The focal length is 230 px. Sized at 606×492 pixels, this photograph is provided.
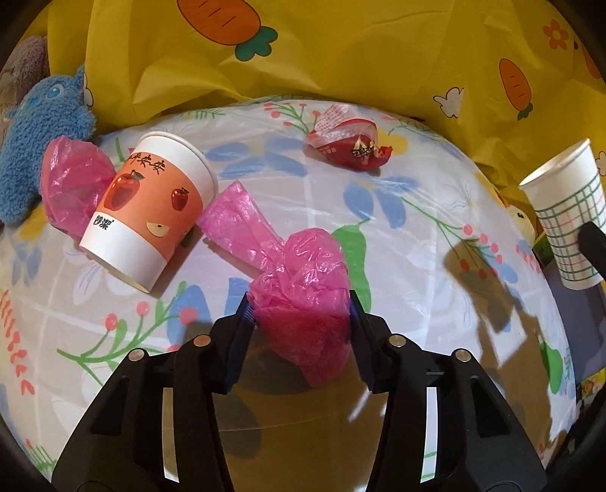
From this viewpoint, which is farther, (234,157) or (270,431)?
(234,157)

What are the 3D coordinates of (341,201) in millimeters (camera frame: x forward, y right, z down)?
(193, 36, -34)

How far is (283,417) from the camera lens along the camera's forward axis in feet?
0.303

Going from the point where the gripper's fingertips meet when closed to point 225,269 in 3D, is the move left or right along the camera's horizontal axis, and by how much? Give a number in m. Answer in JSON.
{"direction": "left", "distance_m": 0.047}

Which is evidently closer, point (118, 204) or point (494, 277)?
point (118, 204)

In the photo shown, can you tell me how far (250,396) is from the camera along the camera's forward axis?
97mm

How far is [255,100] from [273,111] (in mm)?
56

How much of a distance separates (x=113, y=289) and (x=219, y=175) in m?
0.133

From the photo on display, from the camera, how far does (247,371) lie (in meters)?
0.106

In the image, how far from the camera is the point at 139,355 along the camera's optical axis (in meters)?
0.062

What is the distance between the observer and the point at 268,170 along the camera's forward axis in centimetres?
20.6

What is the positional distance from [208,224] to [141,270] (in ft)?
0.158

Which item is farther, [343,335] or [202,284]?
[202,284]

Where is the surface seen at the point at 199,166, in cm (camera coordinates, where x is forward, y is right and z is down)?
(12.1, -5.9, -4.4)

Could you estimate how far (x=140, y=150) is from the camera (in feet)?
0.345

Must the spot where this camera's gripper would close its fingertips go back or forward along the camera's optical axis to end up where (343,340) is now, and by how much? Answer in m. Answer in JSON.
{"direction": "back", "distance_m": 0.033}

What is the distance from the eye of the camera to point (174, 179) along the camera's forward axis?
0.357 ft

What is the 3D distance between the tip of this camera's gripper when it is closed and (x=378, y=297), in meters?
0.053

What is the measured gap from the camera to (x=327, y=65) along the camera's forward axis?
0.244 meters

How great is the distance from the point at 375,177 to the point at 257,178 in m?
0.118

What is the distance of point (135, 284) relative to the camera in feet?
0.372

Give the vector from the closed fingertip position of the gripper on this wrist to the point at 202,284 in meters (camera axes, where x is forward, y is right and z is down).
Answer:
(0.002, -0.060, -0.008)

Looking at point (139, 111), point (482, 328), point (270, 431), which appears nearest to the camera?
point (270, 431)

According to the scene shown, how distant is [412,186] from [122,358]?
0.285 metres

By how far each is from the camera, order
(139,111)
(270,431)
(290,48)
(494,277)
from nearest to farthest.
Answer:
(270,431) < (494,277) < (139,111) < (290,48)

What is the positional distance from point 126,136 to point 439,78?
0.413m

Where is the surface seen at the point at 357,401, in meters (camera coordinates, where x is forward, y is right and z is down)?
(0.100, 0.031, 0.087)
